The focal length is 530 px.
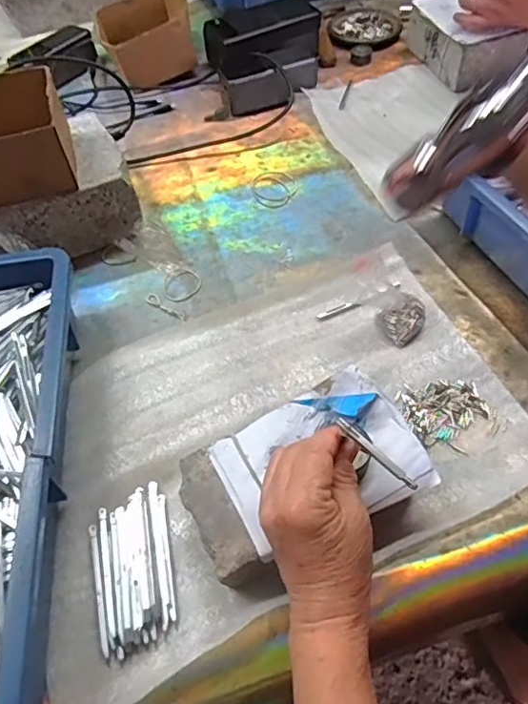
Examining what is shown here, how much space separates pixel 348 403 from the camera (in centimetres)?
40.1

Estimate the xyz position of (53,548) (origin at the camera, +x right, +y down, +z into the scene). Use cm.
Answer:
(-15.4, 14.4, 39.1)

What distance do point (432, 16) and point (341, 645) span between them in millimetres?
759

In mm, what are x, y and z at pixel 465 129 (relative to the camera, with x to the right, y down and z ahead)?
(58, -64, 152)

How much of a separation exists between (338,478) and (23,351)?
279 mm

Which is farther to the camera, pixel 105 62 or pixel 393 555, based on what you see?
pixel 105 62

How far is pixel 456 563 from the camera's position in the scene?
38.4cm

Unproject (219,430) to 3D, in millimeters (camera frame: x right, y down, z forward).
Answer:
(-36, 64, 434)

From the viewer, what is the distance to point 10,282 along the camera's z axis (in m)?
0.481

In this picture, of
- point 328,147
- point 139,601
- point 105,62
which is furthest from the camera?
point 105,62

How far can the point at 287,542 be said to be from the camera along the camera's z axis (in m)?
0.300

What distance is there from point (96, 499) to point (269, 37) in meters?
0.615

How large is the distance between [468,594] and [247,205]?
438mm

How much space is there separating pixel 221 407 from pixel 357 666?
0.709ft

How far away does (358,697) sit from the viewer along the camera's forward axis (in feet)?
0.903

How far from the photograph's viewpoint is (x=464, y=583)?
384 mm

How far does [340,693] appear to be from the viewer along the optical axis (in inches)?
10.78

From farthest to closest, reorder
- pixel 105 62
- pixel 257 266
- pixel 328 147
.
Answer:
1. pixel 105 62
2. pixel 328 147
3. pixel 257 266

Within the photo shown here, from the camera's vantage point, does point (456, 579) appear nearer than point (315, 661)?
No

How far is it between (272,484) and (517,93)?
0.246 meters

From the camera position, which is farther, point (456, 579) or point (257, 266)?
point (257, 266)

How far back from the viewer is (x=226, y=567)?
0.345 meters

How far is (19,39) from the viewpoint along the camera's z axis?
86.7cm
